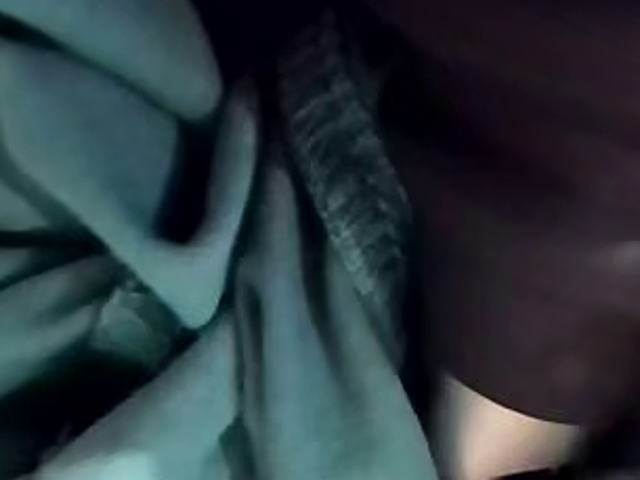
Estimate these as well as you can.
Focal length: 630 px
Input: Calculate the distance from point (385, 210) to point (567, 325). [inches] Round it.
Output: around 1 in
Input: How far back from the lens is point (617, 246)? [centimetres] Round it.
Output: around 6 cm
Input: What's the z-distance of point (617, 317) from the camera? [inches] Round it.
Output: around 3 in
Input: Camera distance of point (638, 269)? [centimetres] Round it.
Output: around 6 cm
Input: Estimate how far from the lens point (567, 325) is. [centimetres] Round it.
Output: around 7 cm
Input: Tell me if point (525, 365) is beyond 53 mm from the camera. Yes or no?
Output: yes
